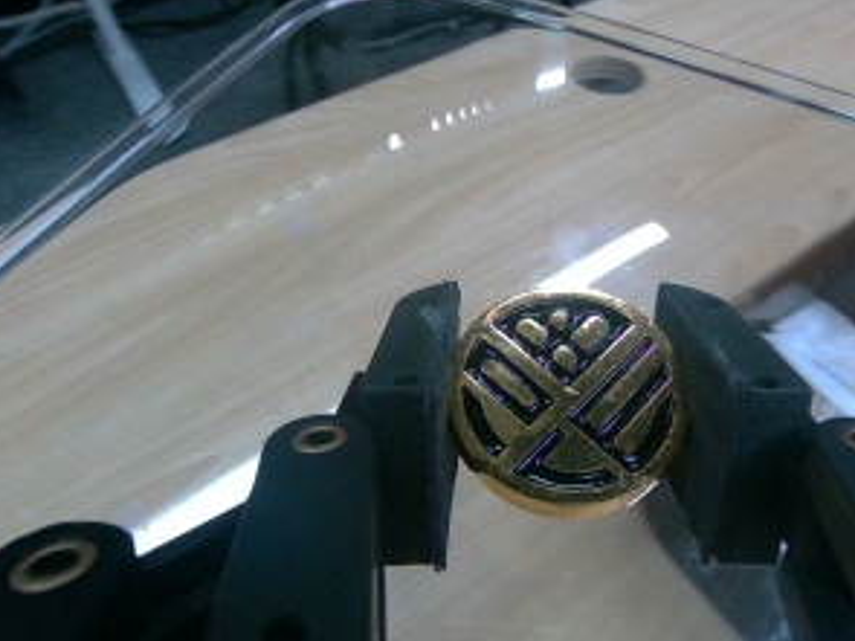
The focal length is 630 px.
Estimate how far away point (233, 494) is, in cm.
24.2
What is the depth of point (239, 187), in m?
0.354
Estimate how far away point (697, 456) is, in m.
0.086
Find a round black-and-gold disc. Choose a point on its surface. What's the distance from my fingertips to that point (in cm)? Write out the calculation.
Where the fingertips would meet: pixel (552, 358), depth ≈ 11.4 cm
Round black-and-gold disc: pixel (569, 422), depth ≈ 8.8 cm
Forward = object depth - fingertip depth = 8.8 - 11.4 = -2.6 cm
Right of the fingertips ≈ 0.0 cm
Down from the fingertips ≈ 0.7 cm
Distance = sqrt(forward^2 + right^2 + down^2) = sqrt((-2.6)^2 + 0.0^2 + 0.7^2) = 2.7 cm
